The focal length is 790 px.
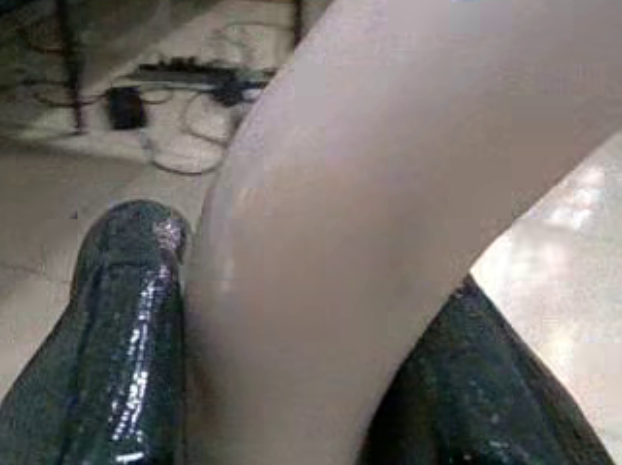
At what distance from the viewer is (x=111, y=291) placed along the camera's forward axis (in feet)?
0.235

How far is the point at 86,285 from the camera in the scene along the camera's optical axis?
0.075 meters

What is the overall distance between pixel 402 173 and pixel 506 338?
19mm

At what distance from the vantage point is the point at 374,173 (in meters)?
0.060

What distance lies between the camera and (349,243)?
6.2 centimetres

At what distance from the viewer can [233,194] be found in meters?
0.066

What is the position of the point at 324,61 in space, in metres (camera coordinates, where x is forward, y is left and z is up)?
(0.063, -0.001, 0.014)

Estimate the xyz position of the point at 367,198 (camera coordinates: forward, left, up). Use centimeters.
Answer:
(6.1, -0.4, 0.3)

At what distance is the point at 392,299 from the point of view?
6.4cm

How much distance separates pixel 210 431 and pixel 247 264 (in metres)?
0.018

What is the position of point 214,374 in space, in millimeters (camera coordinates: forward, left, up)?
(70, 9, -13)

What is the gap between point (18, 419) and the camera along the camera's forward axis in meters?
0.060

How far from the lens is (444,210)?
0.062m

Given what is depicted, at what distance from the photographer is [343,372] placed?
6.7cm

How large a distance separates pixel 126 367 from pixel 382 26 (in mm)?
34
